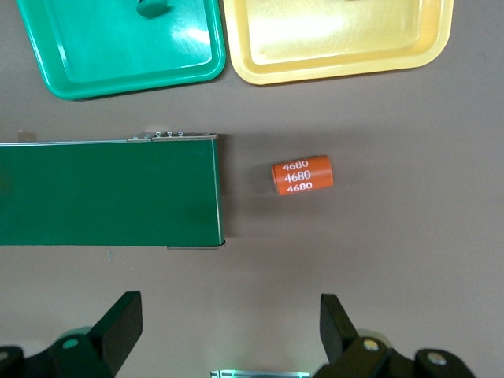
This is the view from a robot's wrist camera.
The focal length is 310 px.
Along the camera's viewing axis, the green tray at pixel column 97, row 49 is 41.5 cm out.
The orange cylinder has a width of 4.4 cm.
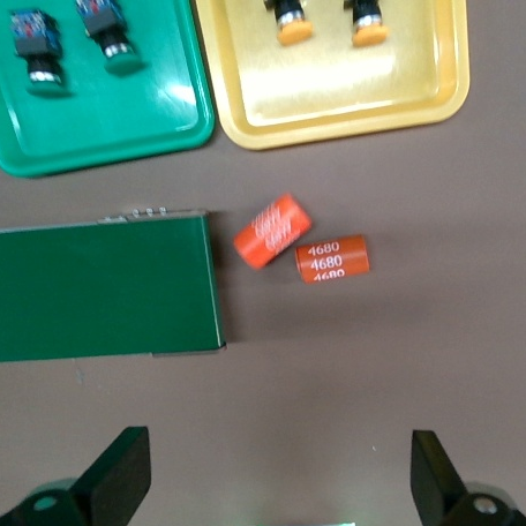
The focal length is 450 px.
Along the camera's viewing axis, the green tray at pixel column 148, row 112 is 49.8 cm out.
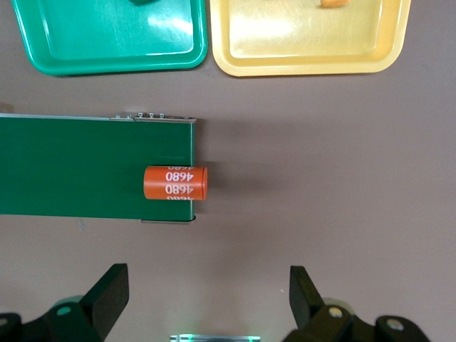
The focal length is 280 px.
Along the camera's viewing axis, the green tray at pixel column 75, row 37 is 39.5 cm out.
